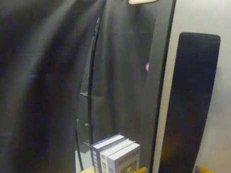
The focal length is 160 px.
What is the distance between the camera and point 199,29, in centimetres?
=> 10.5 centimetres
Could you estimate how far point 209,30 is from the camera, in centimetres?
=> 10.0 centimetres
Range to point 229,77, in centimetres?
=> 9.2 centimetres
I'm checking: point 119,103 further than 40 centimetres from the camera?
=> yes
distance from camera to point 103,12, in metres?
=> 0.789 metres
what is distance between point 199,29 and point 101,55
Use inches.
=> 28.3 inches
